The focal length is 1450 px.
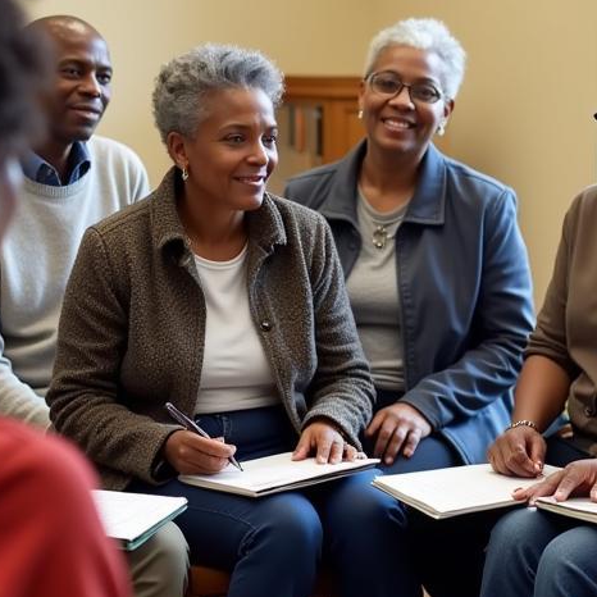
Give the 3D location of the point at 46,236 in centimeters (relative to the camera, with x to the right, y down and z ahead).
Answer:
(-58, -14, 338)

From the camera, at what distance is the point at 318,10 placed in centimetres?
514

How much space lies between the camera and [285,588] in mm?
2543

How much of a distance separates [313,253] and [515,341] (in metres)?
0.58

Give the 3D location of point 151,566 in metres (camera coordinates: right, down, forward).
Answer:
(-0.25, 0.47, 2.53)

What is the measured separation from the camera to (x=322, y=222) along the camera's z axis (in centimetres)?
304

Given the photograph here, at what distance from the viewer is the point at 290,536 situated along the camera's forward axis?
2561 mm

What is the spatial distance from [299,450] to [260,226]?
47 centimetres

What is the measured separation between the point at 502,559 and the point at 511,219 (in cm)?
114

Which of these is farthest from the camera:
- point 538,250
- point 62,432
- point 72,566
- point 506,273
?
point 538,250

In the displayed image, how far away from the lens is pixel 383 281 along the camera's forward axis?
129 inches

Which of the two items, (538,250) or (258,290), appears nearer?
(258,290)

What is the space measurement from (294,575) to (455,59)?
153cm

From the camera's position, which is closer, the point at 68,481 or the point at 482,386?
the point at 68,481

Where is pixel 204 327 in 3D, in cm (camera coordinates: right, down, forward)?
(-18, 6, 284)

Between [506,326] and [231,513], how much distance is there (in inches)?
37.2

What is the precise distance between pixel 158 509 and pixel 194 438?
0.91 feet

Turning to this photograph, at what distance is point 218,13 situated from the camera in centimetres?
497

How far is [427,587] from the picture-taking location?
280cm

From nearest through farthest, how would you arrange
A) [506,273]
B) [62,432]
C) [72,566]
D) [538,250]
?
1. [72,566]
2. [62,432]
3. [506,273]
4. [538,250]

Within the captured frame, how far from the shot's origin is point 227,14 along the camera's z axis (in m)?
4.99

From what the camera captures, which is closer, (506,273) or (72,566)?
(72,566)

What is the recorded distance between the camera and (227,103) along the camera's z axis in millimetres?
2879
